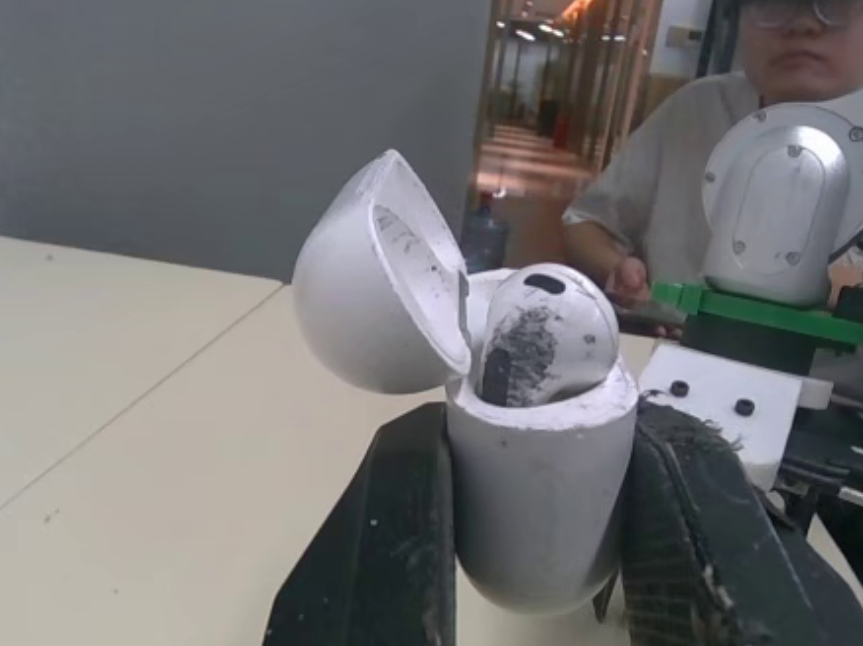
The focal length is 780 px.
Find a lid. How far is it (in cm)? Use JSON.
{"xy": [379, 272], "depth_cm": 7.5}
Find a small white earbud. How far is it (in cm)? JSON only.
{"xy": [550, 347], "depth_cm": 7.8}
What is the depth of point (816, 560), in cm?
6.5
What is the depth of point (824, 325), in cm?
25.2
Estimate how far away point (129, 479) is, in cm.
32.2
